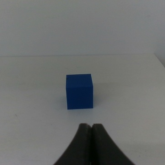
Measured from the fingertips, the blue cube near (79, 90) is 0.26 metres away.
